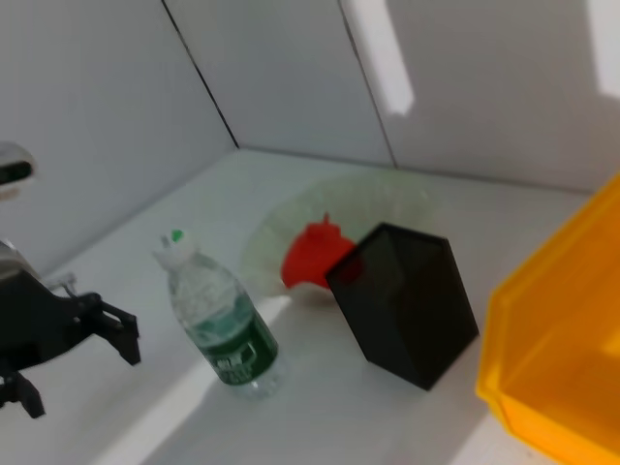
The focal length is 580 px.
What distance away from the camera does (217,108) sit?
105.8 cm

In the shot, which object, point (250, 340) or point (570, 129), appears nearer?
point (250, 340)

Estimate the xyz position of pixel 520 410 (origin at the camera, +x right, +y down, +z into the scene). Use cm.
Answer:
(12.3, 10.7, 35.8)

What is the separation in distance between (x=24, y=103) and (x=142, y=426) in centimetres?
55.6

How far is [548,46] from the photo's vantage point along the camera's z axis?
1.730 feet

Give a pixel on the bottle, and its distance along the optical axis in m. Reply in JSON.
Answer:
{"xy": [218, 325], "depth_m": 0.479}

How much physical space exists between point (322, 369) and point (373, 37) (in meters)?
0.38

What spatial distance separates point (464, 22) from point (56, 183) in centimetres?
66.4

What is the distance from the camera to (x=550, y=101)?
1.839ft

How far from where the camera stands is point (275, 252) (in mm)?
669

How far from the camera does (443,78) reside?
2.091 feet

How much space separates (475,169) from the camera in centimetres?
68.8

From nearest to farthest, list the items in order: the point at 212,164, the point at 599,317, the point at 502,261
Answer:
the point at 599,317 → the point at 502,261 → the point at 212,164

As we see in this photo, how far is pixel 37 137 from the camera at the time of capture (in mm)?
893

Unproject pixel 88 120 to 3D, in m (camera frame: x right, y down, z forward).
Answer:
(-0.359, -0.179, 0.932)

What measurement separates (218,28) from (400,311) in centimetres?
63.5

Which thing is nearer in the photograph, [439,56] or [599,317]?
[599,317]

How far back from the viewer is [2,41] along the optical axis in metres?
0.84
